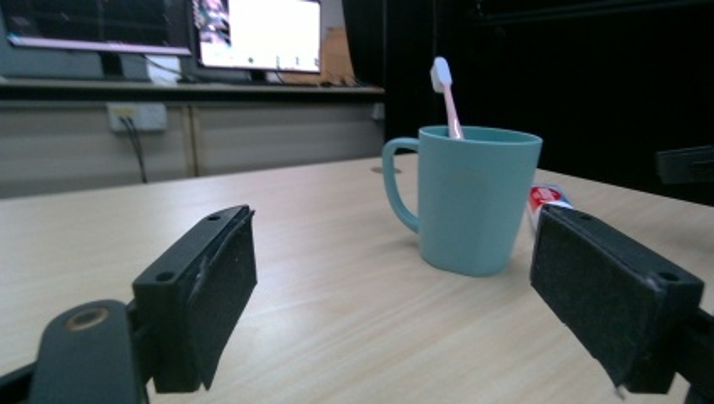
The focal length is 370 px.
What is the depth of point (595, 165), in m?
1.083
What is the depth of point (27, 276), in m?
0.248
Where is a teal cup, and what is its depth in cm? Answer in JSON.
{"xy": [477, 170], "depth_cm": 23.8}
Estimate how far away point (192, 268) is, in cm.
6.8
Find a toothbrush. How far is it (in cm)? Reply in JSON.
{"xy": [442, 81], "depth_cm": 31.9}
